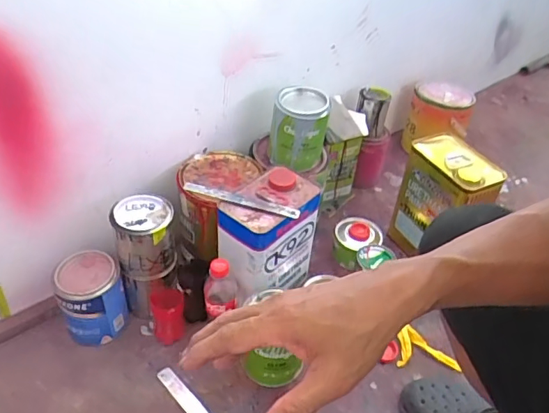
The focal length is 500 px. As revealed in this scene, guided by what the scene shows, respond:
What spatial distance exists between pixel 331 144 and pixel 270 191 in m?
0.313

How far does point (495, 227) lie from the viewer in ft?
1.416

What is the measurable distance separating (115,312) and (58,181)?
0.806ft

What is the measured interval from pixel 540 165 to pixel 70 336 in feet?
4.324

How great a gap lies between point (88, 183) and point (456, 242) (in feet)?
2.276

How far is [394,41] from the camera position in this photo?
1.250 m

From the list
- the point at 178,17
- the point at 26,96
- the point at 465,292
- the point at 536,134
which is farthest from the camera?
the point at 536,134

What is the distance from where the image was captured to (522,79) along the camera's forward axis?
1.916 m

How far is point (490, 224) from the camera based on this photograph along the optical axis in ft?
1.453

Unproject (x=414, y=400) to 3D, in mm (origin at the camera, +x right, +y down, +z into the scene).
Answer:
(224, 311, 811)

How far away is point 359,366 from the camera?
14.22 inches

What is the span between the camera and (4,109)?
28.22 inches

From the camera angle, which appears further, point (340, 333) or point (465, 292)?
point (465, 292)

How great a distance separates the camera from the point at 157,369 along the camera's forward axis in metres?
0.868

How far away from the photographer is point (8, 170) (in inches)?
30.74

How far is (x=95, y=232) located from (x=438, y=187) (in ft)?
2.178

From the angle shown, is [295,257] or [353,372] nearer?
[353,372]

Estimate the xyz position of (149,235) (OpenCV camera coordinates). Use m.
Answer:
(-0.202, 0.047, 0.816)

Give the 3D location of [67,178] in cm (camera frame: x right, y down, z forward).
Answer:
(-36.2, -4.8, 88.3)

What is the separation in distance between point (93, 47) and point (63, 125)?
16.0 centimetres

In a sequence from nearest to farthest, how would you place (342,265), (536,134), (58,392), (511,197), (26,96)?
(26,96) → (58,392) → (342,265) → (511,197) → (536,134)

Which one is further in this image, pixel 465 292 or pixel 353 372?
pixel 465 292

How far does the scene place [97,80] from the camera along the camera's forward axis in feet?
2.684
